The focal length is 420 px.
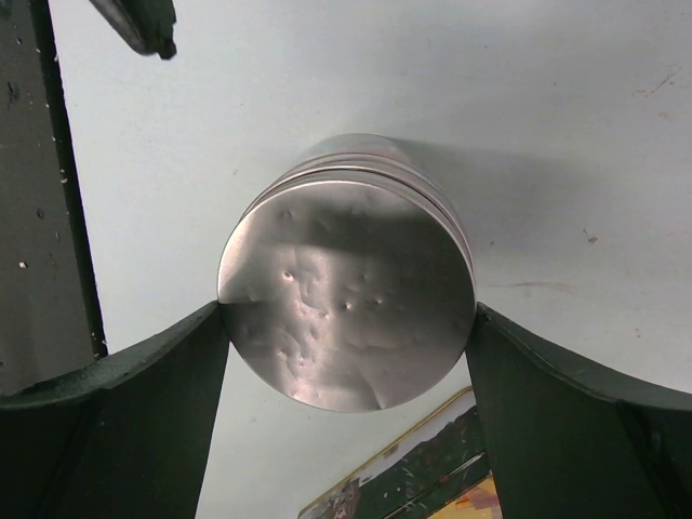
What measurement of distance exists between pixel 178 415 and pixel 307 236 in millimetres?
58

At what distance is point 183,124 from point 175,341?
121 millimetres

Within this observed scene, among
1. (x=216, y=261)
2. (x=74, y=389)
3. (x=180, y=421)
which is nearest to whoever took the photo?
(x=74, y=389)

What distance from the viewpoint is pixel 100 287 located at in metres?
0.225

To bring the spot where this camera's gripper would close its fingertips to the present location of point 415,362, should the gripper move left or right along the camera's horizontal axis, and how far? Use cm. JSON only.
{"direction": "right", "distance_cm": 2.2}

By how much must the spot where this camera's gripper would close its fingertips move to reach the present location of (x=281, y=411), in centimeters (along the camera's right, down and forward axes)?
(-4.0, 7.2, 10.1)

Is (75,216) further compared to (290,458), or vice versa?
(290,458)

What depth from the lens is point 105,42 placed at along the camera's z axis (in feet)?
0.583

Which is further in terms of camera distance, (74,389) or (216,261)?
(216,261)

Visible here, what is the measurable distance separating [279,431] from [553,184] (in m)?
0.205

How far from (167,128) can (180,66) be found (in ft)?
0.090

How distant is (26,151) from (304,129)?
0.132 metres

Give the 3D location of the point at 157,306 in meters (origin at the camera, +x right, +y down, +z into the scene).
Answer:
(-0.104, 0.024, 0.227)

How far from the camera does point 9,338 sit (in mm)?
237

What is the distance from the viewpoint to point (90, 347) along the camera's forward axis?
238 millimetres

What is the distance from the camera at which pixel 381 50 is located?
0.172 meters

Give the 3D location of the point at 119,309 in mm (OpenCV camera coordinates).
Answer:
(-127, 26, 230)

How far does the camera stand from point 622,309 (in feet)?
0.692

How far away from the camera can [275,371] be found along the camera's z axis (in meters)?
0.143

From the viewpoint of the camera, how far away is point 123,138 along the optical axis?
19.3 cm

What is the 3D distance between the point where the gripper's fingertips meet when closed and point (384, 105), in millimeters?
91

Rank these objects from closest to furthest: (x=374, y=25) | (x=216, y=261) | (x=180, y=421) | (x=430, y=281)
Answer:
(x=180, y=421) < (x=430, y=281) < (x=374, y=25) < (x=216, y=261)

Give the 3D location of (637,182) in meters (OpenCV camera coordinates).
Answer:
(0.128, -0.036, 0.186)

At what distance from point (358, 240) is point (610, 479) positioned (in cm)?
8.1

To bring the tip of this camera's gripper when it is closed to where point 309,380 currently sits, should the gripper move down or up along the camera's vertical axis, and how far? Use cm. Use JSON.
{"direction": "down", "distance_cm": 2.3}

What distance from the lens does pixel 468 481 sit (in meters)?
0.193

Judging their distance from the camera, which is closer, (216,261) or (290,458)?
(216,261)
